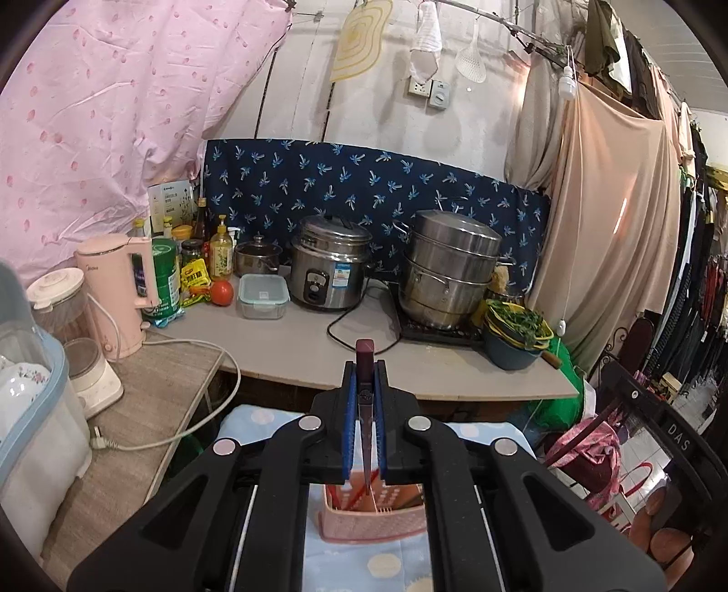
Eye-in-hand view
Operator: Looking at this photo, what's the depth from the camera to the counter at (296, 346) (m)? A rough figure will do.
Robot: The counter at (296, 346) sits about 0.69 meters away.
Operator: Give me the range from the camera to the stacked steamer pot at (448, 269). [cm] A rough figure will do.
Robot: The depth is 73 centimeters.
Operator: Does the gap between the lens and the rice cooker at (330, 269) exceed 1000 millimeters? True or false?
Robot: false
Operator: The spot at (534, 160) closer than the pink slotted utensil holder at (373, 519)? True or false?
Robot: false
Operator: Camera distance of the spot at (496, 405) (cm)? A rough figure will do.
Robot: Roughly 82 centimeters.
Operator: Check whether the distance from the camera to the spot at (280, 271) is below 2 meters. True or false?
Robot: true
